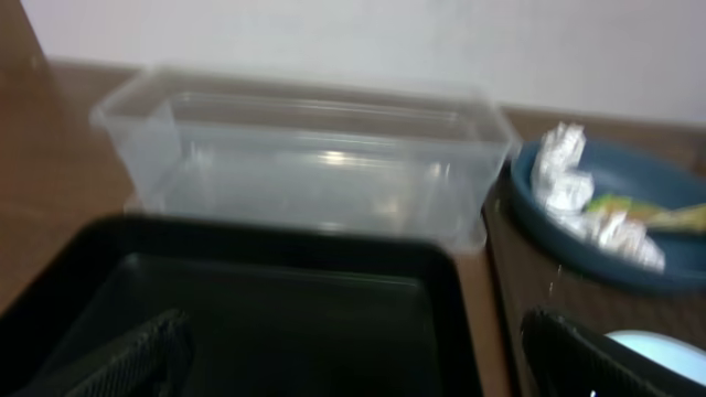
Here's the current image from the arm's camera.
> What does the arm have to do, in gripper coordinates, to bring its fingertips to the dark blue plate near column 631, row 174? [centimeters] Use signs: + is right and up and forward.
(30.7, -7.7, 29.7)
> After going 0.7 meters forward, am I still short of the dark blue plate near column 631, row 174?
No
